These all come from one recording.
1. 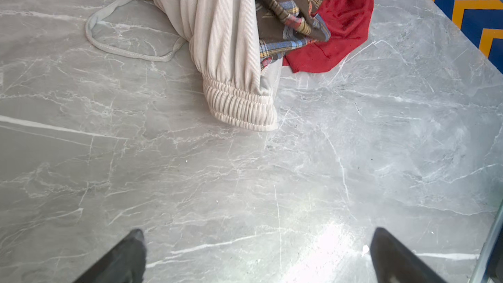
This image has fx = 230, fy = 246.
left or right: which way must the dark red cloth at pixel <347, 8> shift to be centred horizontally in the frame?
left
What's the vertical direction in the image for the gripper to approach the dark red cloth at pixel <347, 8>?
up
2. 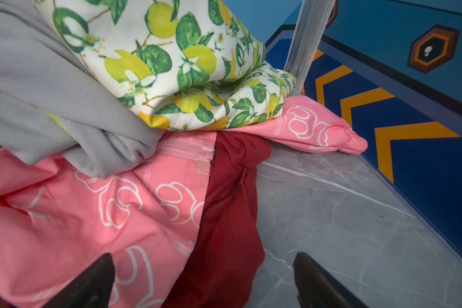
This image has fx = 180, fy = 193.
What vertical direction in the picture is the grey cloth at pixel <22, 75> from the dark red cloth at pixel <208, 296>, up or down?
up
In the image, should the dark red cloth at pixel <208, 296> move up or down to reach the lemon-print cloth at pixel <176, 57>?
up
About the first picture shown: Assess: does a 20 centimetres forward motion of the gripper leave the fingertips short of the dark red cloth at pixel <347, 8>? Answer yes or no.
yes
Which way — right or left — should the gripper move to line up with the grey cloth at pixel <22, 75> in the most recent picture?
left
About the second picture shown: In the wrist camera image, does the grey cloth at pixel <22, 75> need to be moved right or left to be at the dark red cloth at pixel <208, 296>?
right
